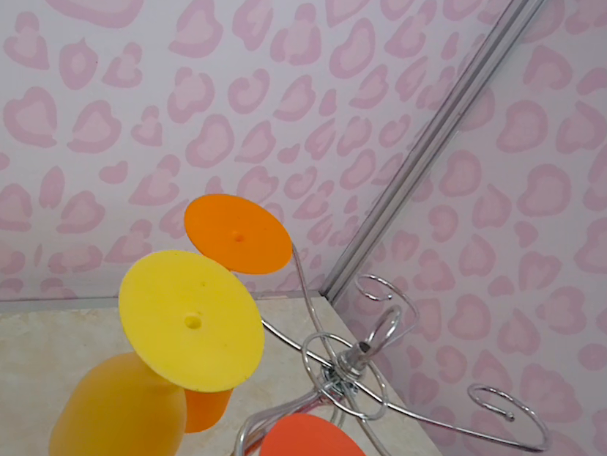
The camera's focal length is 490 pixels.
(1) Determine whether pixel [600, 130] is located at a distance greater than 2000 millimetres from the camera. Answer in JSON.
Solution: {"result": false}
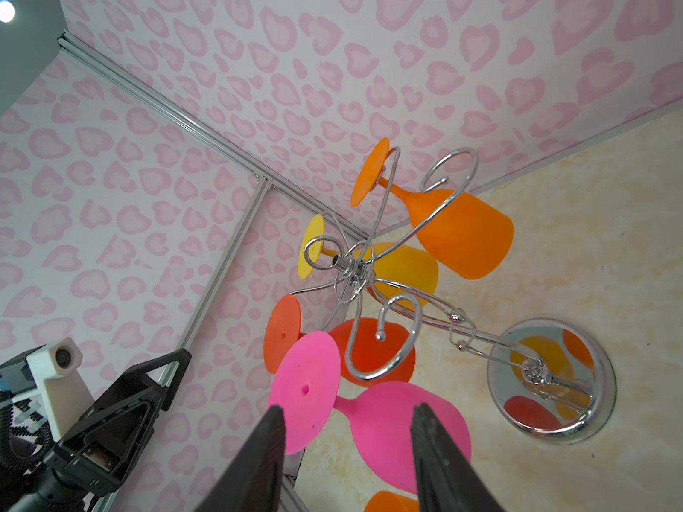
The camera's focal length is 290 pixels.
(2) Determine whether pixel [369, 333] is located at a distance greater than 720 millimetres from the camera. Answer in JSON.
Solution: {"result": false}
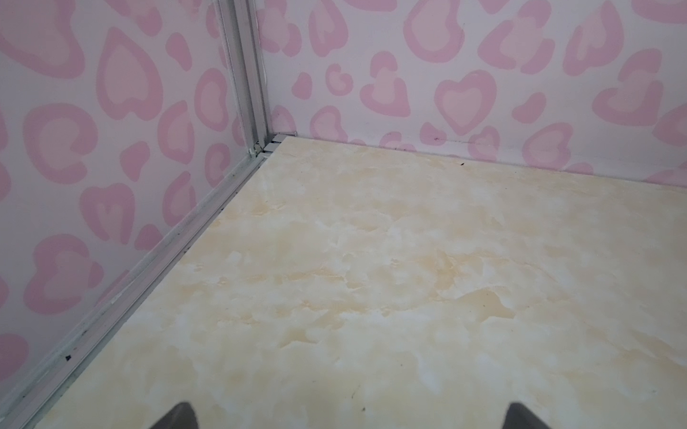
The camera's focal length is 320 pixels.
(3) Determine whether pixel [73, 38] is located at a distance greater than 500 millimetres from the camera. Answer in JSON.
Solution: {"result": false}
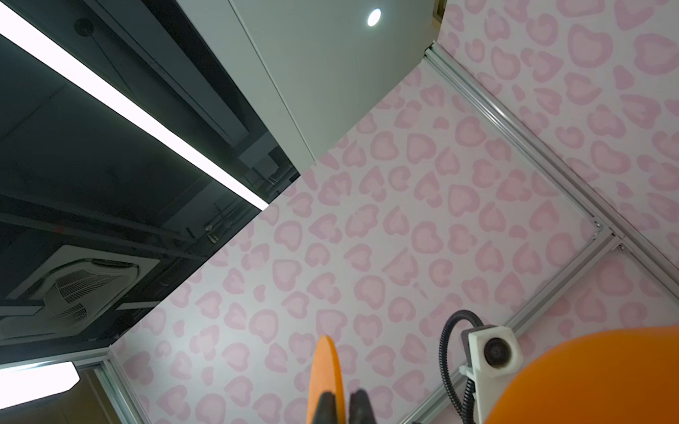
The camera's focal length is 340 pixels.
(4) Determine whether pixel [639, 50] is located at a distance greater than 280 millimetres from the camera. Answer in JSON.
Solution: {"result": true}
